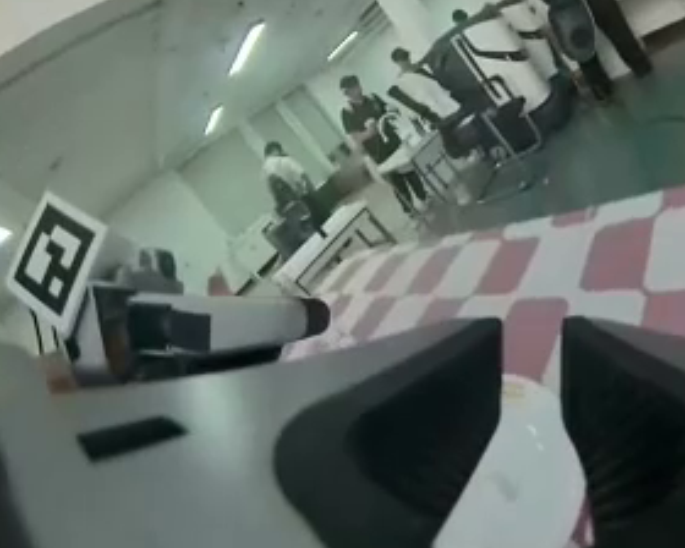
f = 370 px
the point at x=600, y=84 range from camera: 194 cm
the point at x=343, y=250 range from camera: 285 cm
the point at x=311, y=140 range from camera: 609 cm
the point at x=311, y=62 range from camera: 547 cm
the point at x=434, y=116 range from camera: 206 cm
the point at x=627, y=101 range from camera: 171 cm
